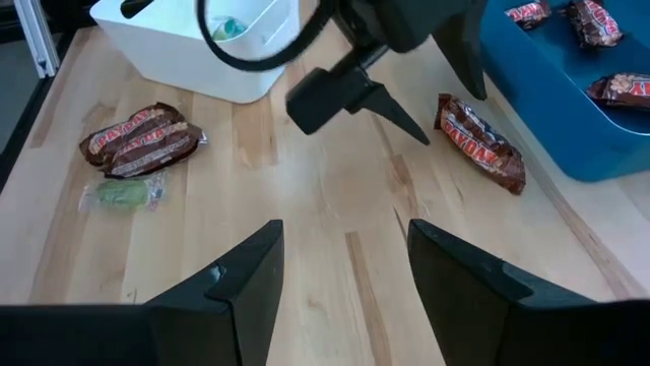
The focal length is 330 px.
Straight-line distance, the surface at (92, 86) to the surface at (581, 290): 52.6 cm.
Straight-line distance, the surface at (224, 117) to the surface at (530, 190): 29.3 cm.
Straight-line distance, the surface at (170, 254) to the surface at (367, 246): 15.7 cm.
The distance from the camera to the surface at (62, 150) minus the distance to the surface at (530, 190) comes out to 7.9 cm.
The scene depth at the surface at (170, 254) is 26.6 cm.
